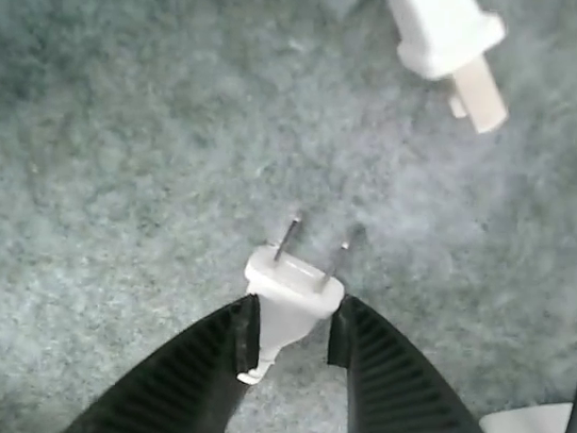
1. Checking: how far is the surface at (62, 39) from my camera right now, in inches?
3.9 inches.
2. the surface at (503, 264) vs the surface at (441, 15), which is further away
The surface at (503, 264).
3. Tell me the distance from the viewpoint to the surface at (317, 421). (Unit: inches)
5.6 inches.
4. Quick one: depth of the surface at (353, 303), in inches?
4.8 inches.
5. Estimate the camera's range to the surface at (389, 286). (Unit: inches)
4.9 inches.
